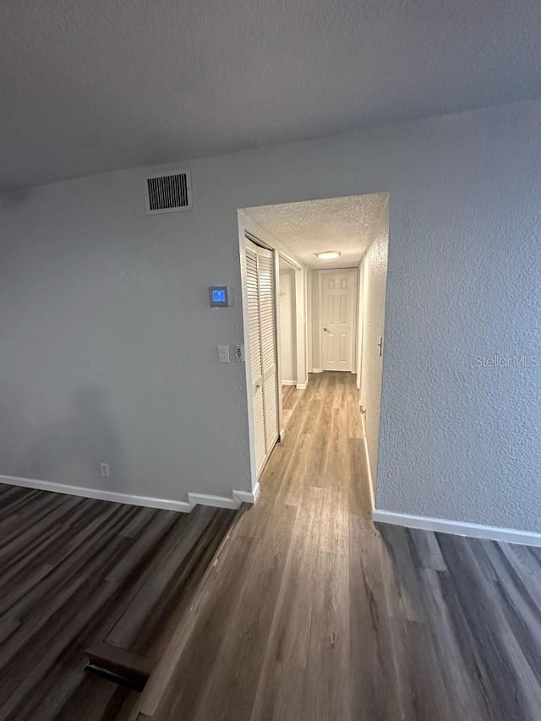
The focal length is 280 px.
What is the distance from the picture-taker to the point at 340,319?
5.45 m

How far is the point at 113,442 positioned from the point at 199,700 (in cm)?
166

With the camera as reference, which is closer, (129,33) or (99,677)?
(129,33)

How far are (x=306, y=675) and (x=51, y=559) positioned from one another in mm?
1756

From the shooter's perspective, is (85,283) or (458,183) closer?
(458,183)

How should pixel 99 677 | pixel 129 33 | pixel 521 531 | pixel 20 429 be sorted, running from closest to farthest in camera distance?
1. pixel 129 33
2. pixel 99 677
3. pixel 521 531
4. pixel 20 429

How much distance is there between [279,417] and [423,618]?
1.92 meters

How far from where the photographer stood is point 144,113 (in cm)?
127

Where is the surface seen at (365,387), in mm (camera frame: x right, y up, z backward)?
(1039, -296, -3084)

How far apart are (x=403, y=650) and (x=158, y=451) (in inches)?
69.8

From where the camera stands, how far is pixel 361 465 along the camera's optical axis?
2.46 metres

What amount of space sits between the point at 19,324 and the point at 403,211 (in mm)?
2842

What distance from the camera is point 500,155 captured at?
1341mm

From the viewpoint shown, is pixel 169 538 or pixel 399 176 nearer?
pixel 399 176

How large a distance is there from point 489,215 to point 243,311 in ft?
4.51

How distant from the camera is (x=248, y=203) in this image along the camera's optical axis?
1.66m

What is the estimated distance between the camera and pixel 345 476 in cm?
232

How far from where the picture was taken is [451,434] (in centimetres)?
161

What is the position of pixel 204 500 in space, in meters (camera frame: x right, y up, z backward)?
(-0.50, -1.05, -2.12)

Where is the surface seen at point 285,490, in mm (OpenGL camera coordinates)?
(113, -996, -2160)

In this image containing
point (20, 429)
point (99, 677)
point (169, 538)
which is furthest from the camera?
point (20, 429)

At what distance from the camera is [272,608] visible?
4.30 feet

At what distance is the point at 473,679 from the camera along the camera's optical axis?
1041 millimetres
